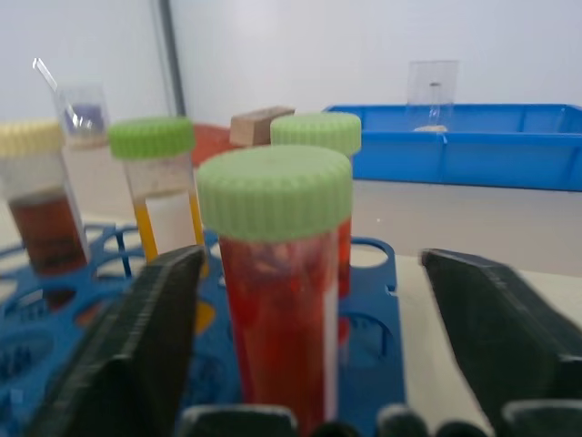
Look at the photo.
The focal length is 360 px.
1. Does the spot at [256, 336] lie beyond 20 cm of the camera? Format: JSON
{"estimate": false}
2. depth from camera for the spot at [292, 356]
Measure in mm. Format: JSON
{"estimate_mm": 89}
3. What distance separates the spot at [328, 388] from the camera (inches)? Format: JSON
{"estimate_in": 3.9}
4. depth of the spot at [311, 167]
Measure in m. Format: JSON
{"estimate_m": 0.077}
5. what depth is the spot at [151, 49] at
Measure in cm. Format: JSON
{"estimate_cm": 88.8}
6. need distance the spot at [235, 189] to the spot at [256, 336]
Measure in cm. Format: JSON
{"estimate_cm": 3.9}
